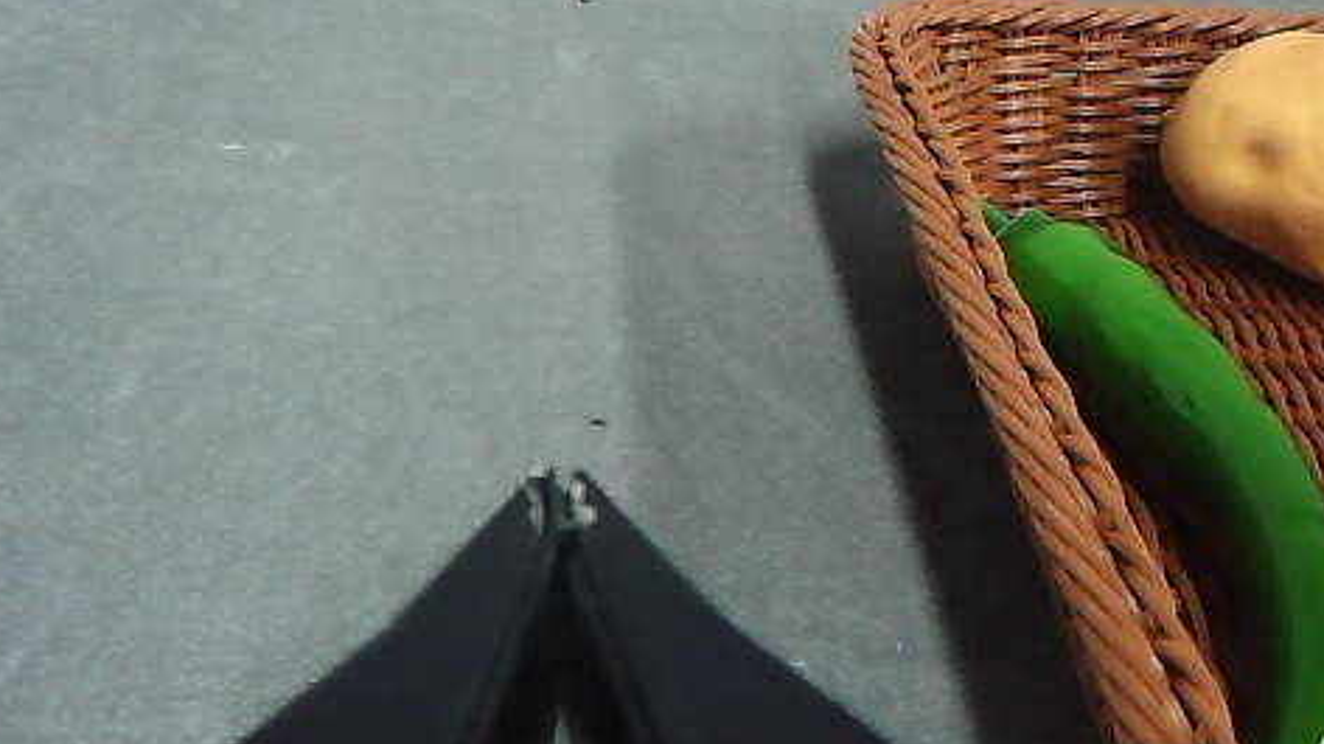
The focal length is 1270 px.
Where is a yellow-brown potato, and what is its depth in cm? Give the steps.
Position in the image: (1314, 153)
Opposite edges: (1297, 32), (1297, 273)
Size in pixels = 273 - 32 = 241 px
Actual size ≈ 6.2 cm
Depth = focal length · actual size / size in pixels = 1270 · 6.2 / 241 = 32.7 cm
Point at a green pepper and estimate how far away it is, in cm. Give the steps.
Position in the image: (1213, 453)
Opposite edges: (1151, 498), (1289, 429)
Size in pixels = √((1289 - 1151)² + (498 - 429)²) = 154 px
Actual size ≈ 3.1 cm
Depth = focal length · actual size / size in pixels = 1270 · 3.1 / 154 = 25.6 cm
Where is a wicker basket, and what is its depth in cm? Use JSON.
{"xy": [960, 186], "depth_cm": 28.1}
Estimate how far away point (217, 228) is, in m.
0.363
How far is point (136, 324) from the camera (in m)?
0.328
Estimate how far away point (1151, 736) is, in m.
0.182
